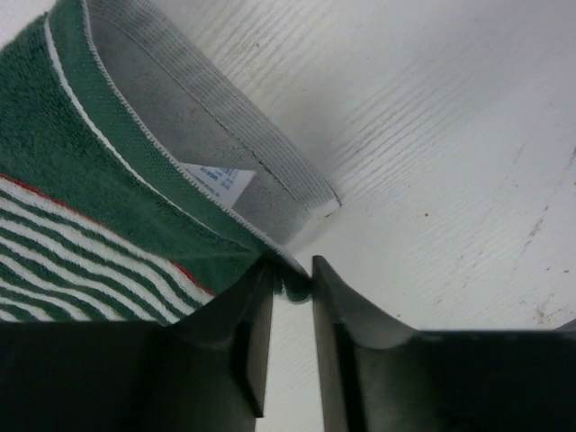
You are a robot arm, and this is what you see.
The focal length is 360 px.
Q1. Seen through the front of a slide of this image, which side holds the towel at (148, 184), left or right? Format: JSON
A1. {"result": "left"}

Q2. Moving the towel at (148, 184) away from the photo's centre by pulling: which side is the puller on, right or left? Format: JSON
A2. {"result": "left"}

